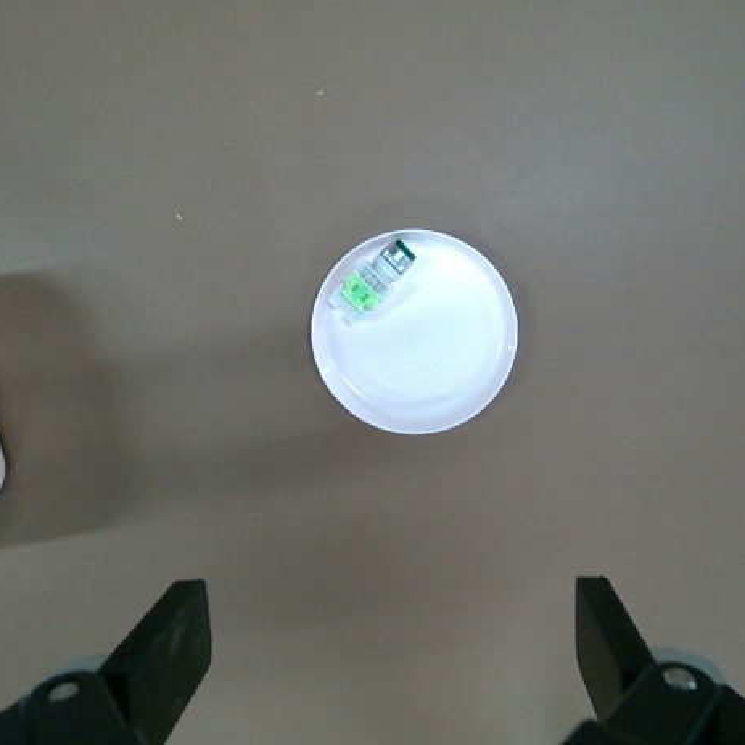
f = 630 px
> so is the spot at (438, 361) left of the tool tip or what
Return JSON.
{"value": false}
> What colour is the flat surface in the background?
The surface is greyish brown.
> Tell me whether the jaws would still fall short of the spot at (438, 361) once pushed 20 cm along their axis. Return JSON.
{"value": true}
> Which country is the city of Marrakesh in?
Morocco
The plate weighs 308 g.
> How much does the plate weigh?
The plate weighs 308 g.
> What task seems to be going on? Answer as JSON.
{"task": "picking up or placing a small item with a gripper"}
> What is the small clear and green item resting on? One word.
Plate
